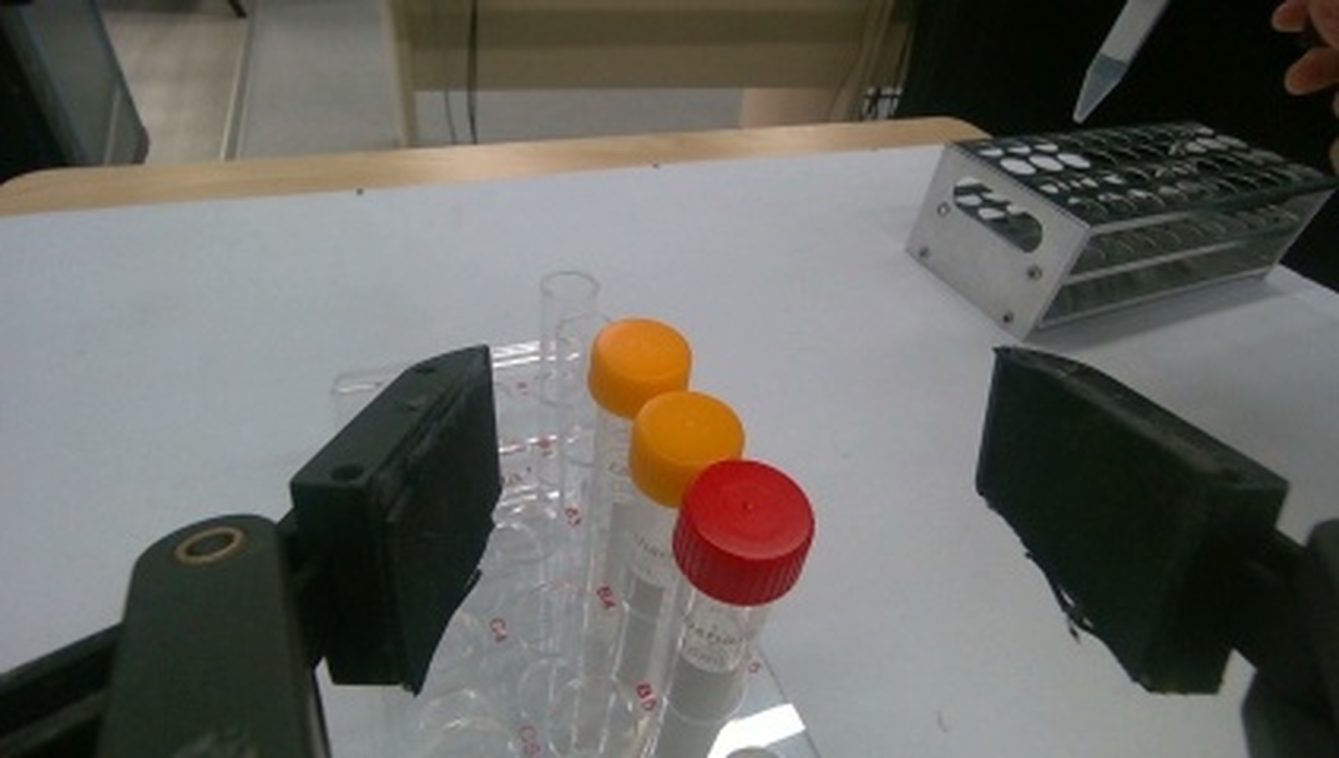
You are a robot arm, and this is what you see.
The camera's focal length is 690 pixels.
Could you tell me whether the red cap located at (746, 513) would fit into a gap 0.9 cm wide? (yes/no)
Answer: No.
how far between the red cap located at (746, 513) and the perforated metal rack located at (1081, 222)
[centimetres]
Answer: ~31.7 cm.
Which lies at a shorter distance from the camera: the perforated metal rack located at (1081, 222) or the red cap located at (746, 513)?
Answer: The red cap.
